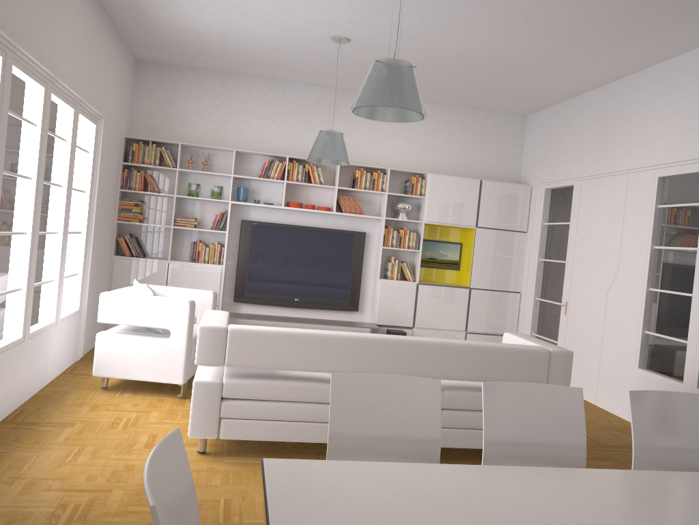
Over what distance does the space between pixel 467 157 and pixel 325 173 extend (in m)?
2.06

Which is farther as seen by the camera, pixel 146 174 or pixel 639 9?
pixel 146 174

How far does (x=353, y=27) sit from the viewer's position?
577cm

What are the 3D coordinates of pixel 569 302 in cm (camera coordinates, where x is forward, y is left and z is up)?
(711, -258, -62)

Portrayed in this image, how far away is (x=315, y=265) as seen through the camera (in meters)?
8.02

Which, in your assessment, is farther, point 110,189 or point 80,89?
point 110,189

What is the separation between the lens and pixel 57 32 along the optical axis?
460 centimetres

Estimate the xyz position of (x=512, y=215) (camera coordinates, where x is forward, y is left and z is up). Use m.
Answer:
(8.26, -2.22, 0.46)

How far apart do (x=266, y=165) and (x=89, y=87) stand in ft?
8.28

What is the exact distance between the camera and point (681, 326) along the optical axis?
5.36 m

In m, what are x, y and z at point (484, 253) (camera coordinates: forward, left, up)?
(8.20, -1.83, -0.06)

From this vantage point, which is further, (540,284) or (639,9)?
(540,284)

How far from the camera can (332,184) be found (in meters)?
8.11

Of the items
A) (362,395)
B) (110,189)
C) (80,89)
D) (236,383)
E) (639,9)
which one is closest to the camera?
(362,395)

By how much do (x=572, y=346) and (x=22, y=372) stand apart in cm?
558

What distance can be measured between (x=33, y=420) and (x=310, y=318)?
13.8 feet

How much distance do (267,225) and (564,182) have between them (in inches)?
149

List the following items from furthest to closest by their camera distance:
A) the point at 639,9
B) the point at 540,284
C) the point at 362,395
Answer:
the point at 540,284 > the point at 639,9 > the point at 362,395

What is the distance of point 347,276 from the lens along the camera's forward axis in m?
8.10

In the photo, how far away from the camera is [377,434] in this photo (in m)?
2.48

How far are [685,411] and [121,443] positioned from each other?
10.9 ft

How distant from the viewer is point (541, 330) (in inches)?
324

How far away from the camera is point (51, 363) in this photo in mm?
5263
